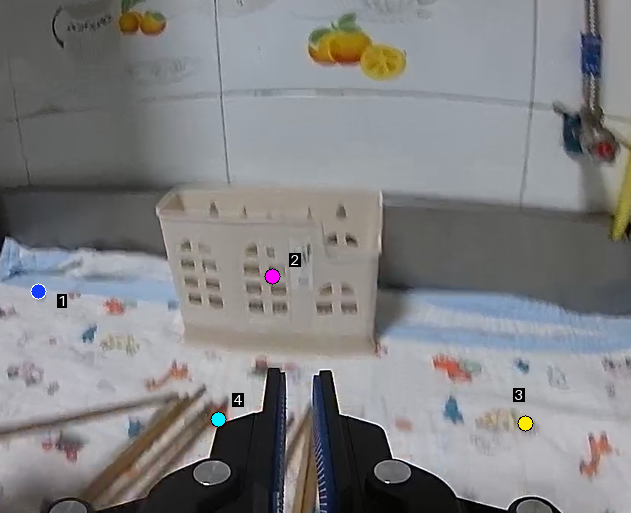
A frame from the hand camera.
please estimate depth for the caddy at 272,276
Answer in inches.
15.7 inches
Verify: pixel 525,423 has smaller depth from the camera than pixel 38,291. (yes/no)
yes
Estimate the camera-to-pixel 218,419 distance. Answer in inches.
14.2 inches
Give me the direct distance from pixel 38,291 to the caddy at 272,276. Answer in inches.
14.3 inches
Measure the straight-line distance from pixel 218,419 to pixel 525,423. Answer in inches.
10.1 inches
